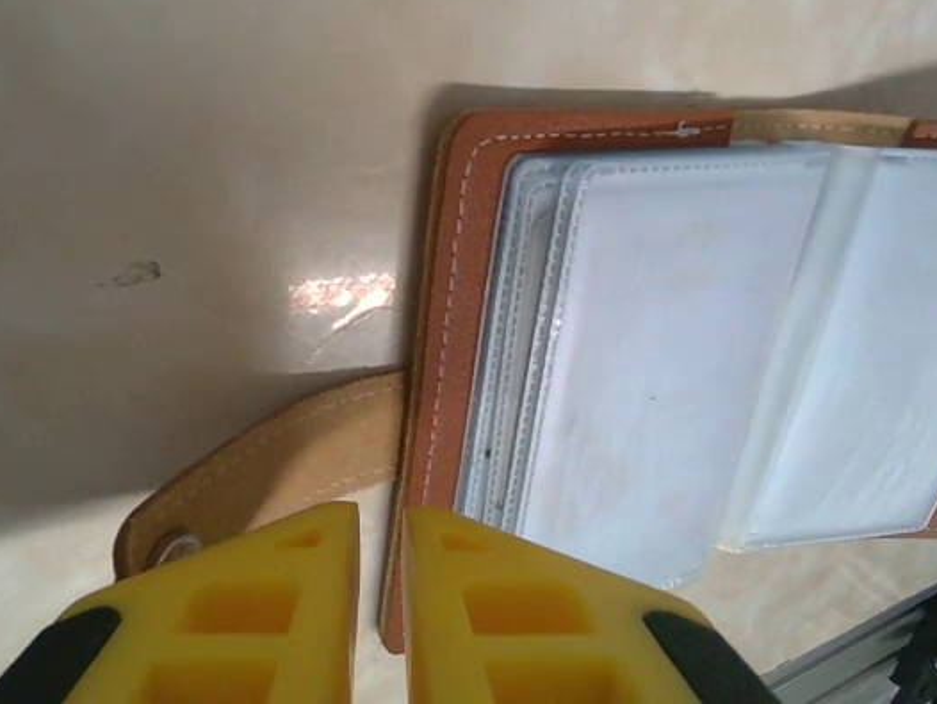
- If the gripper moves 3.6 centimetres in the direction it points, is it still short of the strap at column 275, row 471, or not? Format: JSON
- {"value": false}
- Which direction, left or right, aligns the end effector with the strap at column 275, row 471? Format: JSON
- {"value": "left"}
